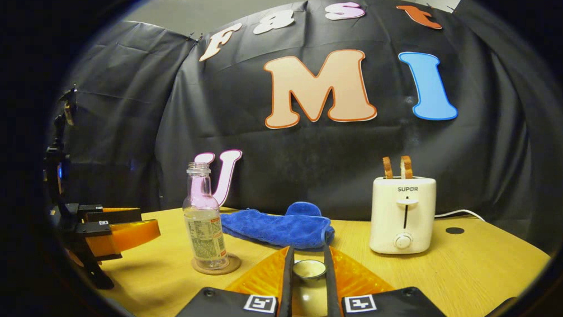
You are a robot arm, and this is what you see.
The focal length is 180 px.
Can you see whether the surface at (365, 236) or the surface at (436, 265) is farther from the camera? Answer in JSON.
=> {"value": "surface at (365, 236)"}
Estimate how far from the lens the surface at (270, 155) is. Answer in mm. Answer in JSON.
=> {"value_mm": 655}
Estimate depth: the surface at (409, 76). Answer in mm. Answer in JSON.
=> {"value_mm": 422}
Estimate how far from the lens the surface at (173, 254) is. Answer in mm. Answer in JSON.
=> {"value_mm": 282}
